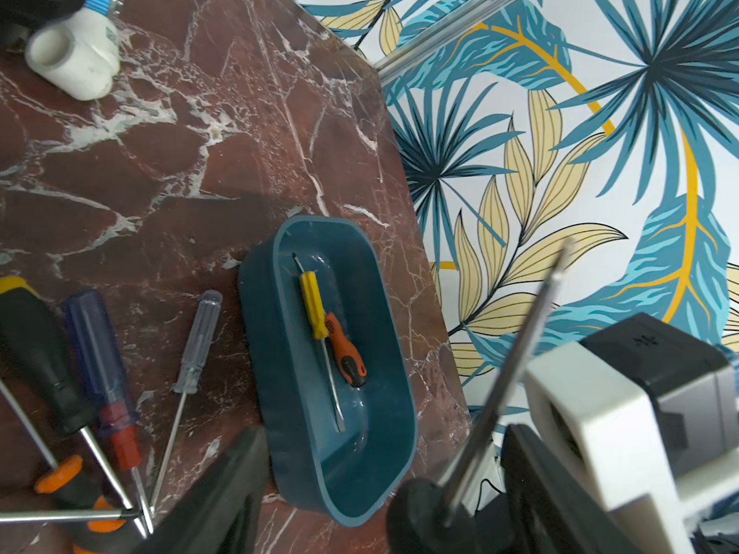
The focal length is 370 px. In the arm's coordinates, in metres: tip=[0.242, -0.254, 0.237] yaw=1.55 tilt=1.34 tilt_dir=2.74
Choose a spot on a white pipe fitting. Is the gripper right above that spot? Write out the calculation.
White pipe fitting: pixel (74, 61)
Where the gripper would land: (13, 488)
Offset right in the picture ≈ -0.088 m, after correcting for the viewing angle (in raw pixels, the point is right of the landing spot)
Offset up in the picture ≈ 0.208 m
Picture right, in the arm's axes = (cos(yaw), sin(yaw)) = (cos(1.55), sin(1.55)) = (0.021, 1.000)
Picture up, in the arm's axes = (-sin(yaw), cos(yaw)) = (-1.000, 0.021)
Move = offset right * picture right + offset up * picture up = -0.088 * (0.021, 1.000) + 0.208 * (-1.000, 0.021) = (-0.210, -0.084) m
Target = tip + move = (0.242, -0.254) + (-0.210, -0.084) = (0.032, -0.338) m
Length of the move = sqrt((-0.210)^2 + (-0.084)^2) = 0.226 m
Lined up (within 0.02 m)? 0.226 >= 0.02, so no
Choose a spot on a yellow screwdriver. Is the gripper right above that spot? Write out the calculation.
Yellow screwdriver: pixel (312, 296)
Where the gripper would land: (13, 488)
Offset right in the picture ≈ 0.169 m
Offset up in the picture ≈ 0.170 m
Picture right, in the arm's axes = (cos(yaw), sin(yaw)) = (cos(1.55), sin(1.55)) = (0.021, 1.000)
Picture up, in the arm's axes = (-sin(yaw), cos(yaw)) = (-1.000, 0.021)
Move = offset right * picture right + offset up * picture up = 0.169 * (0.021, 1.000) + 0.170 * (-1.000, 0.021) = (-0.166, 0.173) m
Target = tip + move = (0.242, -0.254) + (-0.166, 0.173) = (0.076, -0.081) m
Length of the move = sqrt((-0.166)^2 + 0.173^2) = 0.240 m
Lined up (within 0.02 m)? 0.240 >= 0.02, so no
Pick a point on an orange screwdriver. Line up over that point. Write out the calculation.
Orange screwdriver: pixel (347, 354)
Where the gripper would land: (13, 488)
Offset right in the picture ≈ 0.230 m
Offset up in the picture ≈ 0.130 m
Picture right, in the arm's axes = (cos(yaw), sin(yaw)) = (cos(1.55), sin(1.55)) = (0.021, 1.000)
Picture up, in the arm's axes = (-sin(yaw), cos(yaw)) = (-1.000, 0.021)
Move = offset right * picture right + offset up * picture up = 0.230 * (0.021, 1.000) + 0.130 * (-1.000, 0.021) = (-0.125, 0.233) m
Target = tip + move = (0.242, -0.254) + (-0.125, 0.233) = (0.117, -0.021) m
Length of the move = sqrt((-0.125)^2 + 0.233^2) = 0.264 m
Lined up before moving (within 0.02 m)? 0.264 >= 0.02, so no
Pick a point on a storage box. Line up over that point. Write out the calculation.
Storage box: pixel (255, 301)
Where the gripper would land: (13, 488)
Offset right in the picture ≈ 0.092 m
Offset up in the picture ≈ 0.129 m
Picture right, in the arm's axes = (cos(yaw), sin(yaw)) = (cos(1.55), sin(1.55)) = (0.021, 1.000)
Picture up, in the arm's axes = (-sin(yaw), cos(yaw)) = (-1.000, 0.021)
Move = offset right * picture right + offset up * picture up = 0.092 * (0.021, 1.000) + 0.129 * (-1.000, 0.021) = (-0.127, 0.095) m
Target = tip + move = (0.242, -0.254) + (-0.127, 0.095) = (0.115, -0.159) m
Length of the move = sqrt((-0.127)^2 + 0.095^2) = 0.159 m
Lined up before moving (within 0.02 m)? 0.159 >= 0.02, so no
